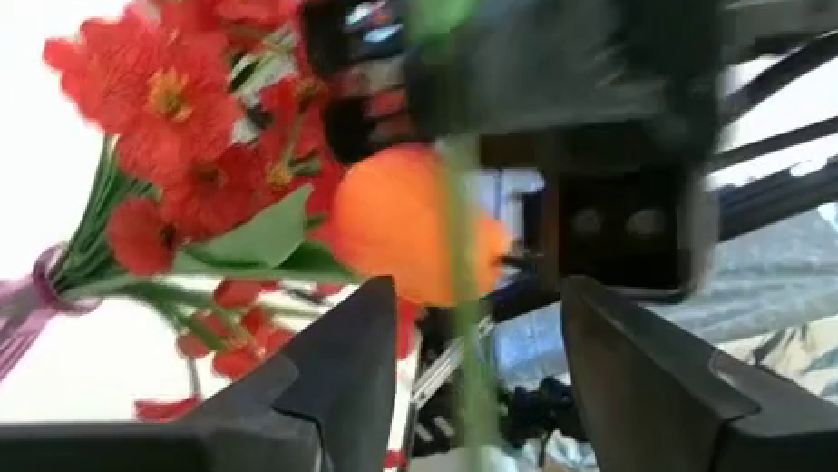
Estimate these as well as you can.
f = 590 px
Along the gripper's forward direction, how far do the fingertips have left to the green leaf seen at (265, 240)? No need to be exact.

Around 7 centimetres forward.

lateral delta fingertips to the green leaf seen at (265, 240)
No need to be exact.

6 centimetres to the left, approximately.

